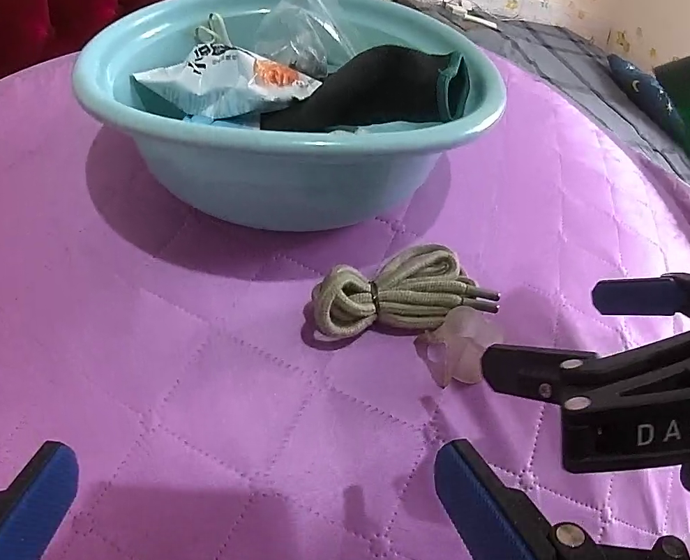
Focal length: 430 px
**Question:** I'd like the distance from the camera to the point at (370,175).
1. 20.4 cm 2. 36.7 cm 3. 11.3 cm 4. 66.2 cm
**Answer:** 1

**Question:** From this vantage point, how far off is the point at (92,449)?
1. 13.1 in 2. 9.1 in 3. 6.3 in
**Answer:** 3

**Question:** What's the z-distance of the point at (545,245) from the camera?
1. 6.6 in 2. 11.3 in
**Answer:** 2

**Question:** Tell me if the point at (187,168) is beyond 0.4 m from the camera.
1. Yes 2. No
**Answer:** 2

